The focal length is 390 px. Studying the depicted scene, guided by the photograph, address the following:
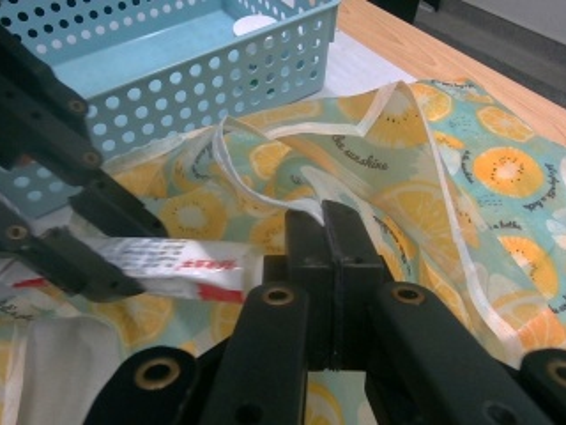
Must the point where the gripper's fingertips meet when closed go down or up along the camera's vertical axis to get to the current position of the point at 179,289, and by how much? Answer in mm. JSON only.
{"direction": "down", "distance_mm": 22}

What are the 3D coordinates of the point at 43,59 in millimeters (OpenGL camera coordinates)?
(-241, 154, -383)

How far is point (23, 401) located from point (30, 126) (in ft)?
0.519

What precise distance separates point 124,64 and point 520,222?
1.259ft

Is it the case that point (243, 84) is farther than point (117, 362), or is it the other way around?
point (243, 84)

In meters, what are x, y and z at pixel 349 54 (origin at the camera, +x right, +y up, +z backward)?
(0.069, 0.164, -0.397)

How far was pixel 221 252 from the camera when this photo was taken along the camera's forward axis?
0.128m

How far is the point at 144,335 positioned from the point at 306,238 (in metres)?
0.170

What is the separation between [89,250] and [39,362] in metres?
0.129

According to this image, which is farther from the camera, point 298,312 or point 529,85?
point 529,85

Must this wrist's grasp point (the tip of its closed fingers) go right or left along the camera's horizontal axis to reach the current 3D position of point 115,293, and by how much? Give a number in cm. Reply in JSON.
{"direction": "left", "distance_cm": 7.1}

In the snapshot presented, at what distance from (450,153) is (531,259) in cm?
9.6

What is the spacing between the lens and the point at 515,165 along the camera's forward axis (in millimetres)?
282

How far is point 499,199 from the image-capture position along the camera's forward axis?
0.268 metres

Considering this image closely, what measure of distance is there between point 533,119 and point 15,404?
1.444ft

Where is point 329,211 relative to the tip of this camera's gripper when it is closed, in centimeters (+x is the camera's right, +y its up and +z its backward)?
(0.5, 0.7, -0.1)

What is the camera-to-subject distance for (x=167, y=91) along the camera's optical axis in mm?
261

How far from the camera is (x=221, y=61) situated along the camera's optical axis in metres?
0.266

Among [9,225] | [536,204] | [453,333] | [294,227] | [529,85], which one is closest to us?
[453,333]

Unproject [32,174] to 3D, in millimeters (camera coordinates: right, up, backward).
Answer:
(-163, 25, -249)

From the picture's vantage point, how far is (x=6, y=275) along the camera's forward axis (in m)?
0.167

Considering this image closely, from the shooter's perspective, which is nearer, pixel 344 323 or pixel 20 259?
pixel 344 323

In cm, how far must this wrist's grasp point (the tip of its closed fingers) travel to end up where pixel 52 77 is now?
12.0

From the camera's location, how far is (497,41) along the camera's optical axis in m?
1.612

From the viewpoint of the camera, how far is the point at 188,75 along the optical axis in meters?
0.260

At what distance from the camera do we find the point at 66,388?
0.690 ft

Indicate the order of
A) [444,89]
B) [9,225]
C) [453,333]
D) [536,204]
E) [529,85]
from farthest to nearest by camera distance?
[529,85]
[444,89]
[536,204]
[9,225]
[453,333]
